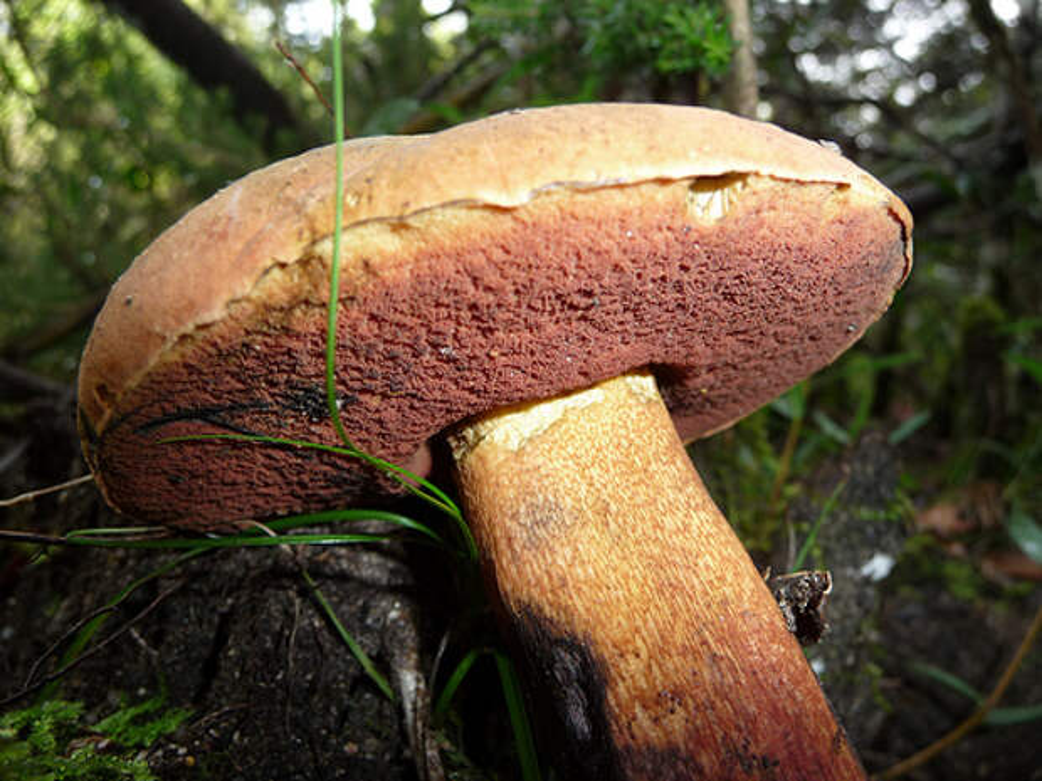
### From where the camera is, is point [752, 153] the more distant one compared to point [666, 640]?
Nope.

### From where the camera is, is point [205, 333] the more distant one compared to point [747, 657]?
Nope.

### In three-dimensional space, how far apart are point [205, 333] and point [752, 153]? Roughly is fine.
3 inches.

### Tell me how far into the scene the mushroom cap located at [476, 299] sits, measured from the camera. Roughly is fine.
4 inches.

